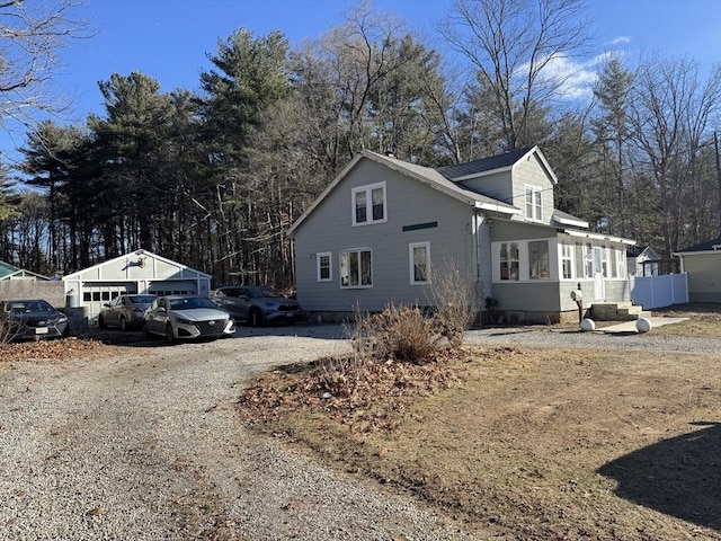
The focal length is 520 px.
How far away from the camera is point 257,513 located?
3.85 meters

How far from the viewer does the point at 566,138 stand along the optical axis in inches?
1315

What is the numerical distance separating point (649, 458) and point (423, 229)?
1469 cm

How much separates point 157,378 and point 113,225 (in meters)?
39.3

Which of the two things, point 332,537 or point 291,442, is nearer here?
point 332,537

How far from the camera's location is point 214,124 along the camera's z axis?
3259 cm

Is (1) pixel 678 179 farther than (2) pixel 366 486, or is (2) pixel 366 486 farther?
(1) pixel 678 179

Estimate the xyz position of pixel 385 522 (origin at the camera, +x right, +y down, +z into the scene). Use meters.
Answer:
(0.18, 1.77, 3.64)

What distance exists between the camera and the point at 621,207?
35594mm

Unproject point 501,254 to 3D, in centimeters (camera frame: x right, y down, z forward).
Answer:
(495, -57, 1811)

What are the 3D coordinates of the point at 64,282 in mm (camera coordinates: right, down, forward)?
(-13847, 554, 24219)

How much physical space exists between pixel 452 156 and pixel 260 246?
14605 mm

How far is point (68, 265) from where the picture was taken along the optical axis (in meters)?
48.5

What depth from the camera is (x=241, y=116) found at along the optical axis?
31.7 m

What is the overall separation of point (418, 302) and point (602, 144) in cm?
2338

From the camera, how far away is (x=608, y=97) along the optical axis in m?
34.9

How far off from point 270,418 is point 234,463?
4.89 feet

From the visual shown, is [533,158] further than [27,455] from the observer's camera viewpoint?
Yes

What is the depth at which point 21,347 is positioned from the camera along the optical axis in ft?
44.6

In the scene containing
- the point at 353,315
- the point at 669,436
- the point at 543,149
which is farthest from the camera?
the point at 543,149

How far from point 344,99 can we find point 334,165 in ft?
14.7

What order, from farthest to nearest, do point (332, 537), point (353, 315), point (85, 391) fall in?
point (353, 315), point (85, 391), point (332, 537)

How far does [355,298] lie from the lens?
21.0 meters
